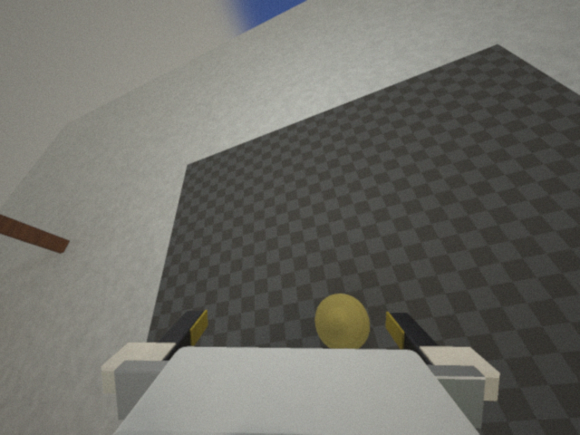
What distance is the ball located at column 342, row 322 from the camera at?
162 mm.
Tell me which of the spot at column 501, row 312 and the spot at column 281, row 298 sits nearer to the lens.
The spot at column 501, row 312.
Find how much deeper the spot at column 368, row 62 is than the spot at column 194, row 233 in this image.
1551 mm.
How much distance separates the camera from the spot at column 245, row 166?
363 mm.
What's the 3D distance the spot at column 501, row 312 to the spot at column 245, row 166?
337 mm.
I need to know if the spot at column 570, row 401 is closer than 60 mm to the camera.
No.
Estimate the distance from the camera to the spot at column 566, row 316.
155 mm.
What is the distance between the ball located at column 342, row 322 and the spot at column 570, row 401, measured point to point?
139 mm.
